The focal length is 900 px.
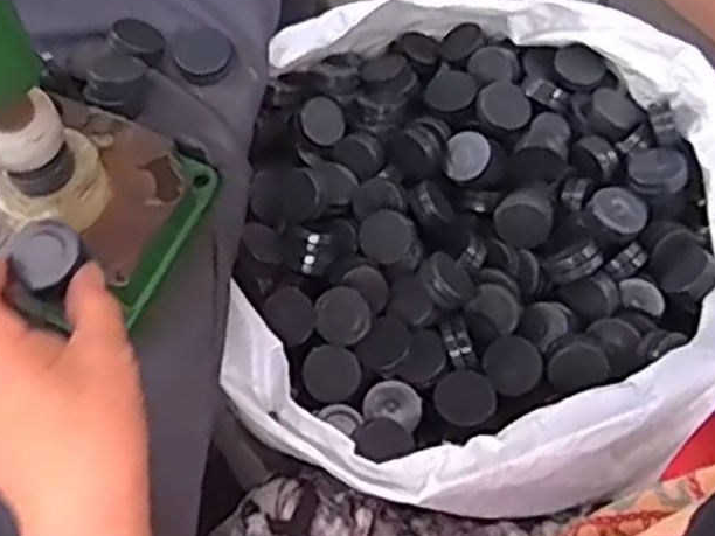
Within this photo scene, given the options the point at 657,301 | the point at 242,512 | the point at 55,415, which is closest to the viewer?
the point at 55,415

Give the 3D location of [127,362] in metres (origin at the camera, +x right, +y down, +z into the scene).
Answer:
(-0.095, 0.038, 0.364)

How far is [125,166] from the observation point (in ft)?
1.55

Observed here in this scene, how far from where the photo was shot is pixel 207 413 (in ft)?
1.53

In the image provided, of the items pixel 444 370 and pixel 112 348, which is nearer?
pixel 112 348

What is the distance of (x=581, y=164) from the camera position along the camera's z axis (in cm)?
59.2

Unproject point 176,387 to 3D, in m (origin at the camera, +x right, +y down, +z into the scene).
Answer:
(-0.095, 0.061, 0.463)

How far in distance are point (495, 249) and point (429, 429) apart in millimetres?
127

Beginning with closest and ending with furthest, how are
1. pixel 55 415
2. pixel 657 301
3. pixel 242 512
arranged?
pixel 55 415 → pixel 242 512 → pixel 657 301

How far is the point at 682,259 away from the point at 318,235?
0.22 metres

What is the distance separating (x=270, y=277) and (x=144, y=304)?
0.10 meters

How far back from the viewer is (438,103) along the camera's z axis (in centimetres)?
59.3

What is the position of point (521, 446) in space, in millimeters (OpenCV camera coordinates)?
(82, 90, 474)

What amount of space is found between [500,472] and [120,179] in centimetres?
24.5

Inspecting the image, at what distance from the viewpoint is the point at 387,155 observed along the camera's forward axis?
1.911 feet

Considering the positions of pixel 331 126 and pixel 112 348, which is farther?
pixel 331 126

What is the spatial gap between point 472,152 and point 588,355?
0.14m

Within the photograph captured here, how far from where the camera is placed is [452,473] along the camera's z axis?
452 millimetres

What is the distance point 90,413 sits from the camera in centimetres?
34.5

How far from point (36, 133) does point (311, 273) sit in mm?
199

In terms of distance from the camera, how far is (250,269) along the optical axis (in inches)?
20.89

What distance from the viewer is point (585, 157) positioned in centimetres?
58.9
